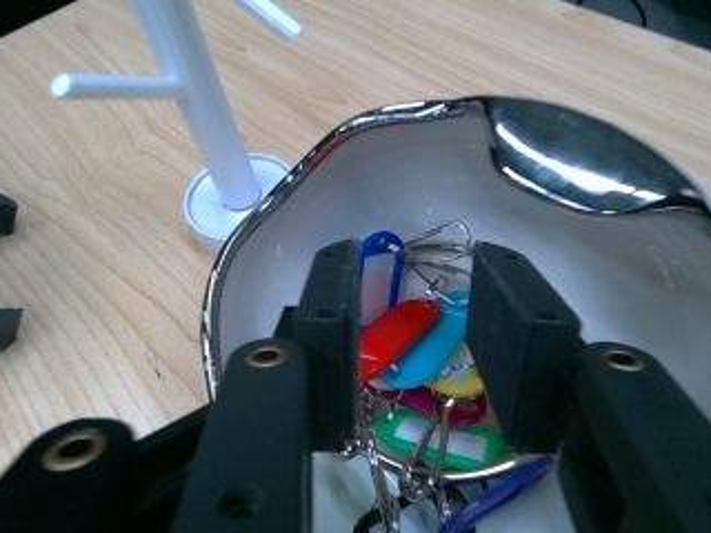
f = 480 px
Operator: Estimate depth: the spot at [256, 183]. [centimeters]
Robot: About 23.7 centimeters
Operator: Which of the spot at [694, 98] or the spot at [225, 260] is the shorter distance from the camera?
Robot: The spot at [225, 260]
Operator: Looking at this photo, would you say the spot at [567, 338] is nearer to the camera than the spot at [543, 209]? Reply YES or NO.
Robot: YES
Operator: In this picture, how far from the camera is the spot at [427, 323]? [centimeters]
Robot: About 16.1 centimeters
Operator: Next, the distance between the spot at [543, 209] and the spot at [225, 260]. [centimeters]
Robot: About 9.8 centimeters
Operator: How much distance separates the camera from the spot at [354, 494]? [centimeters]
Robot: About 16.2 centimeters
Operator: Please compute the straight-line distance between the spot at [256, 183] and the spot at [354, 494]. [centimeters]
Robot: About 14.7 centimeters
